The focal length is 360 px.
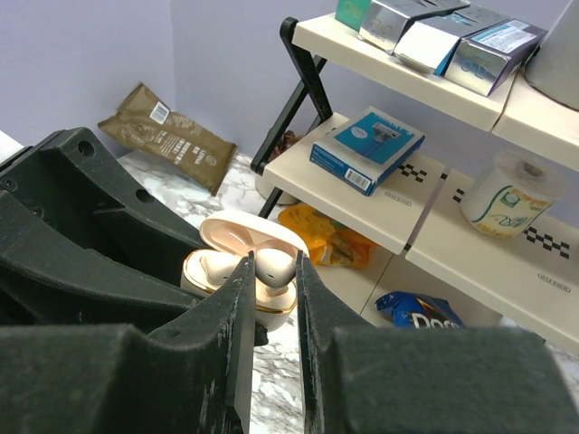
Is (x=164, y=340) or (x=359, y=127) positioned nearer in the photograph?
(x=164, y=340)

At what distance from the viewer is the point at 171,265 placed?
0.183m

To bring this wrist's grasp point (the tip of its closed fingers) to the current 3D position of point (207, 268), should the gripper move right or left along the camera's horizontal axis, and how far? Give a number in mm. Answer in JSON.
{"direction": "left", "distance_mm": 31}

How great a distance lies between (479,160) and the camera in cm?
63.6

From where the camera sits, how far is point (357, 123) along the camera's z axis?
612 millimetres

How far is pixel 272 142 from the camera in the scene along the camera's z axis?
1.778 ft

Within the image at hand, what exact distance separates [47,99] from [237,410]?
763mm

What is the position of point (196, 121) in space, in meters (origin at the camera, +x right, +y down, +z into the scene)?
(-0.256, -0.262, 0.954)

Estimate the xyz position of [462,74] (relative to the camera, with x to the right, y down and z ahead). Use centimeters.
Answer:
(16.8, -14.2, 34.7)

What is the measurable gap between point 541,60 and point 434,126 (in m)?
0.254

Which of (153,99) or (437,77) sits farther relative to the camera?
(153,99)

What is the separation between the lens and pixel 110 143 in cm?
81.3

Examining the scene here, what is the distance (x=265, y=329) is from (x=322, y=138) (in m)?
0.433

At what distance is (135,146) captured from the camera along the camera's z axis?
29.23 inches

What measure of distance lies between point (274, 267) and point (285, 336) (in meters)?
0.494

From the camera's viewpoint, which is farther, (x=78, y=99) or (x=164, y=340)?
(x=78, y=99)

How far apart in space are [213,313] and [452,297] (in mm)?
702

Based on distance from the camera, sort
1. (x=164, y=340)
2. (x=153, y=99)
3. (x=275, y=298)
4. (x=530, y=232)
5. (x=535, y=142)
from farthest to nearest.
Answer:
(x=153, y=99), (x=530, y=232), (x=535, y=142), (x=275, y=298), (x=164, y=340)

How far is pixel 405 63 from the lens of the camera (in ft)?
1.172

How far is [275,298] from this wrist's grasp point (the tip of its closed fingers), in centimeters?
1.8

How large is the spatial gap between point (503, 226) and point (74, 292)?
21.09 inches

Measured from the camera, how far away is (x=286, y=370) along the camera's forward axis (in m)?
0.558

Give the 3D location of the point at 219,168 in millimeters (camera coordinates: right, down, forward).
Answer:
(-168, -116, 823)

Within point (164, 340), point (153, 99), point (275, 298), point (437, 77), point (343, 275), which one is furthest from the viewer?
point (153, 99)

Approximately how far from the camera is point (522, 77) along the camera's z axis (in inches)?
16.29

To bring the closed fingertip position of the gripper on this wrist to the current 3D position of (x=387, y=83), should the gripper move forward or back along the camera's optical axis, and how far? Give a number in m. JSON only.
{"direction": "forward", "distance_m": 0.216}

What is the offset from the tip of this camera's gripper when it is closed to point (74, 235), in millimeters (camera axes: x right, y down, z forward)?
(-95, -12, 14)
